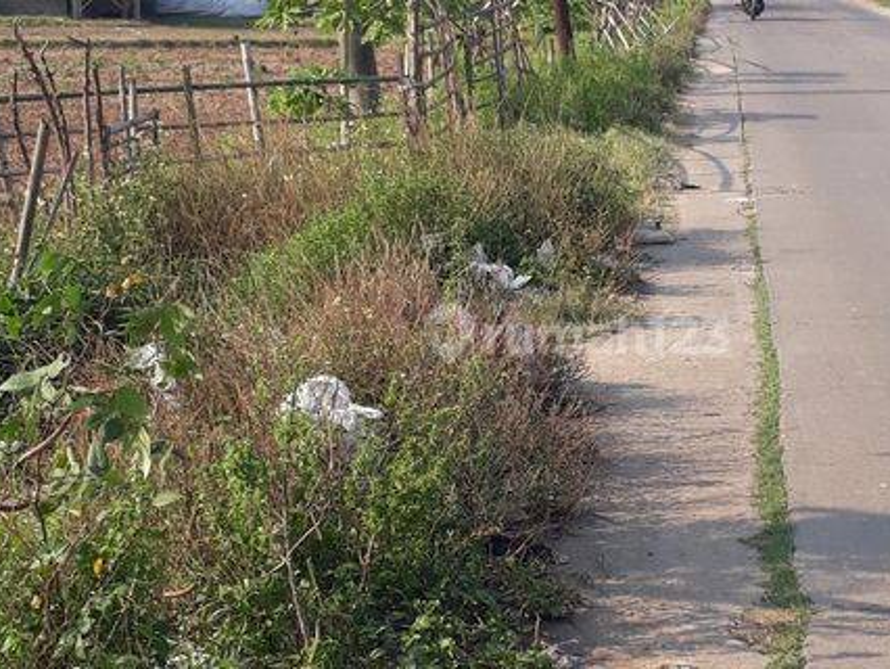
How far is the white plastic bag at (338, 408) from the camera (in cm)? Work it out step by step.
Opposite edges: (293, 389), (384, 417)
Real span ≈ 30.2 cm
Span in pixels = √((384 − 293)² + (417 − 389)²) = 95 px
Focal length ≈ 1860 px
Depth = focal length × real span / span in pixels = 1860 × 30.2 / 95 = 591.3 cm
